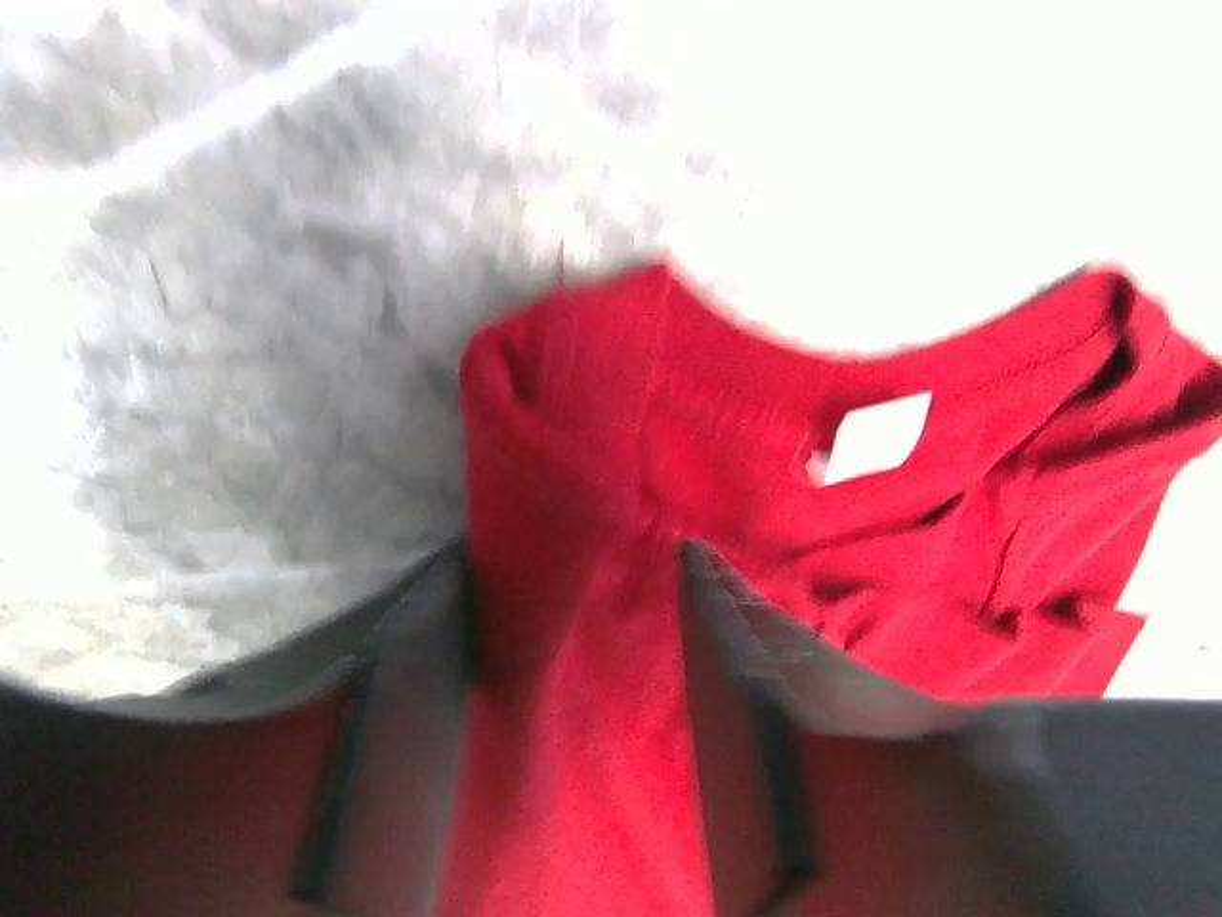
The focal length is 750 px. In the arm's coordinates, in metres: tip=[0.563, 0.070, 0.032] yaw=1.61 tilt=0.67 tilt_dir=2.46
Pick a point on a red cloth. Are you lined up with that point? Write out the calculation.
Red cloth: pixel (638, 425)
Where the gripper would land if lowered vertically: (578, 552)
Gap right in the picture ≈ 0.014 m
Gap up in the picture ≈ 0.023 m
Picture right, in the arm's axes = (cos(yaw), sin(yaw)) = (cos(1.61), sin(1.61)) = (-0.039, 0.999)
Picture up, in the arm's axes = (-sin(yaw), cos(yaw)) = (-0.999, -0.039)
Move = gap right · picture right + gap up · picture up = 0.014 · (-0.039, 0.999) + 0.023 · (-0.999, -0.039) = (-0.024, 0.013) m
Target = tip + move = (0.563, 0.070) + (-0.024, 0.013) = (0.539, 0.083) m
Distance to move = √((-0.024)² + 0.013²) = 0.027 m
Lined up (within 0.02 m)? 0.027 ≥ 0.02, so no
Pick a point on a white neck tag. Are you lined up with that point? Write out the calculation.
White neck tag: pixel (881, 434)
Where the gripper would land if lowered vertically: (578, 552)
Gap right in the picture ≈ 0.079 m
Gap up in the picture ≈ 0.012 m
Picture right, in the arm's axes = (cos(yaw), sin(yaw)) = (cos(1.61), sin(1.61)) = (-0.039, 0.999)
Picture up, in the arm's axes = (-sin(yaw), cos(yaw)) = (-0.999, -0.039)
Move = gap right · picture right + gap up · picture up = 0.079 · (-0.039, 0.999) + 0.012 · (-0.999, -0.039) = (-0.015, 0.078) m
Target = tip + move = (0.563, 0.070) + (-0.015, 0.078) = (0.548, 0.148) m
Distance to move = √((-0.015)² + 0.078²) = 0.079 m
Lined up (within 0.02 m)? 0.079 ≥ 0.02, so no
